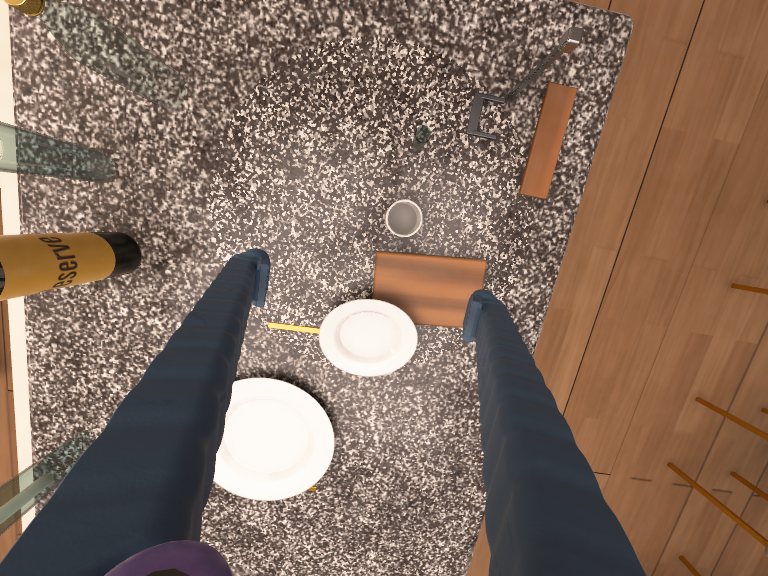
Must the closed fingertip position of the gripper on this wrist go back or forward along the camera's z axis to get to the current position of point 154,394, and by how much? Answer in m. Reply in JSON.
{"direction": "back", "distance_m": 0.224}

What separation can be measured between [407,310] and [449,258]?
0.120 m

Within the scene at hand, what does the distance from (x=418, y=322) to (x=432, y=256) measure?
0.123 m

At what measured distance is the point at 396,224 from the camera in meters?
0.547

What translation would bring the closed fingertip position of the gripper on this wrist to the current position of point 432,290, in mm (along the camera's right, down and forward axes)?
(101, 0, 252)

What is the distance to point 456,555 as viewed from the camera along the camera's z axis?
71.3 cm

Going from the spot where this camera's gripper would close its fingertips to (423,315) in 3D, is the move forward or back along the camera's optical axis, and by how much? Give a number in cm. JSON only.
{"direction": "forward", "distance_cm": 26.1}

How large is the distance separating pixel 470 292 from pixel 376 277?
17.3cm

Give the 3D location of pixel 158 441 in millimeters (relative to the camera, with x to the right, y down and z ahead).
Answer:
(-48, 33, 65)

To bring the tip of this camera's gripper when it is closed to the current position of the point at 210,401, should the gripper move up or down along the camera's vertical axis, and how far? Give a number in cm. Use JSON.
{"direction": "down", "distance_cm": 2.6}

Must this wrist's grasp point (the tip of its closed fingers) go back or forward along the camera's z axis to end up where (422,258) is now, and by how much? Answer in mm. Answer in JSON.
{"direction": "forward", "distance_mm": 239}

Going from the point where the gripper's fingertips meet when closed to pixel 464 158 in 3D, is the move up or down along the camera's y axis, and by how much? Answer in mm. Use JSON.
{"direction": "up", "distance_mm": 229}

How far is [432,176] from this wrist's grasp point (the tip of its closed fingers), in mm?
323

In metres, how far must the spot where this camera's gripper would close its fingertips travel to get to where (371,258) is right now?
0.267

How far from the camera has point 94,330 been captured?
0.574m

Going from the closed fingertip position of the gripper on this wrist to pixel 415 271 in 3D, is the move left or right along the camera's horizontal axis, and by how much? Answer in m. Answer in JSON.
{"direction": "right", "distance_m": 0.070}

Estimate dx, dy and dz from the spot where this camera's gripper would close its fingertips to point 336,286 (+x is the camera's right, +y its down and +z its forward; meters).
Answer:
(-0.075, -0.008, 0.269)

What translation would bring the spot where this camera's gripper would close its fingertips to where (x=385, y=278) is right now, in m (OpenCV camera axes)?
(0.017, -0.022, 0.244)

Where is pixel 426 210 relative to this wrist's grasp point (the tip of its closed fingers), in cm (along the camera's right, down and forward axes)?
(9.0, -14.3, 24.5)

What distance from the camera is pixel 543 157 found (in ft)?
1.726
